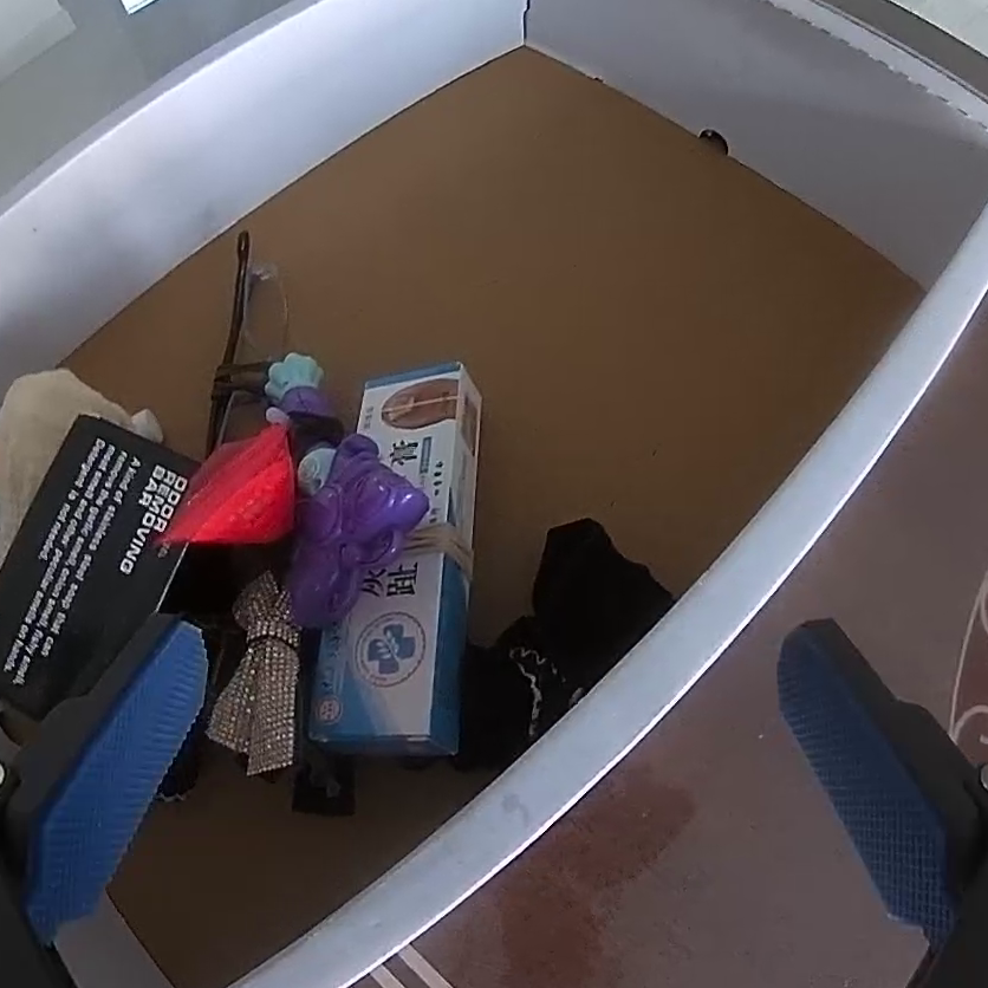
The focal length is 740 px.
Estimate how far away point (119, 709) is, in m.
0.088
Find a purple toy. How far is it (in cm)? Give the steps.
Location: (352, 527)
Endpoints: (291, 605), (390, 470)
Span in pixels = √((390 − 291)² + (605 − 470)²) = 167 px
Physical span ≈ 4.6 cm
Depth = focal length × physical span / span in pixels = 740 × 4.6 / 167 = 20.4 cm
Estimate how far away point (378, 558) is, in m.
0.198
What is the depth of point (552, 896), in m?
0.174
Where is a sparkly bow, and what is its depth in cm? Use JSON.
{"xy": [253, 720], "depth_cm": 18.4}
